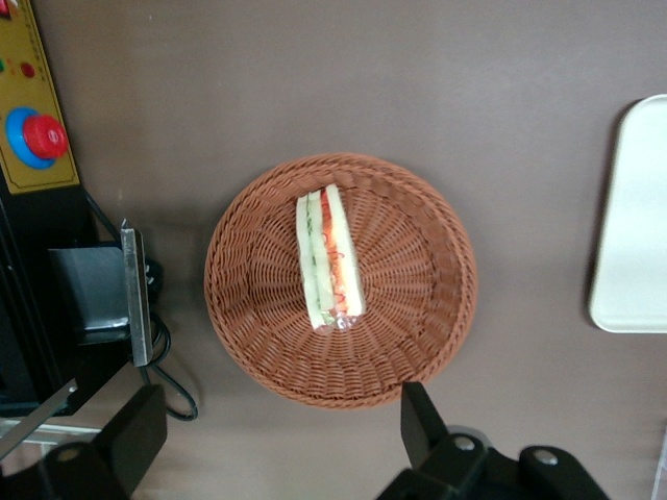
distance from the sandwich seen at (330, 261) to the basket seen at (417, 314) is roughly 6 in
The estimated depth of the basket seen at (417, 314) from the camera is 19 in.
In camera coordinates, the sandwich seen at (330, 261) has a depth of 15 in.
